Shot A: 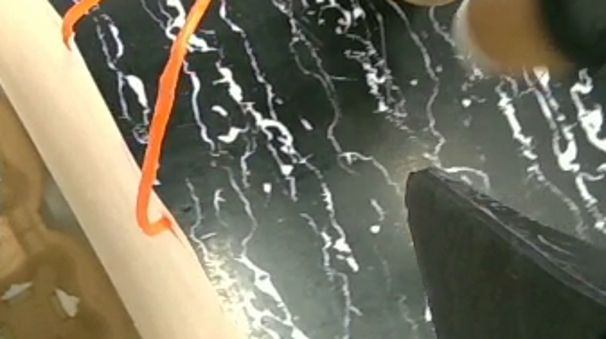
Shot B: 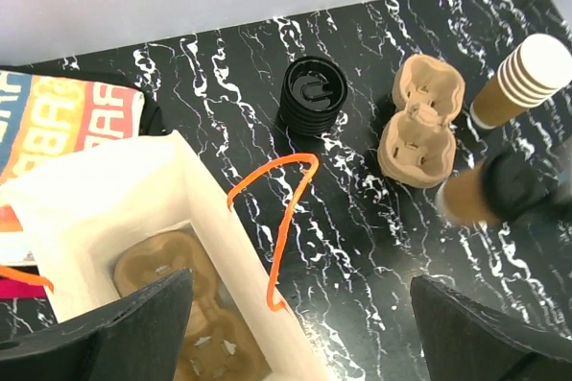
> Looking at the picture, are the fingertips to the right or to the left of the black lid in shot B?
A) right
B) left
B) left
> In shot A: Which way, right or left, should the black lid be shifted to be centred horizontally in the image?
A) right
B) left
B) left
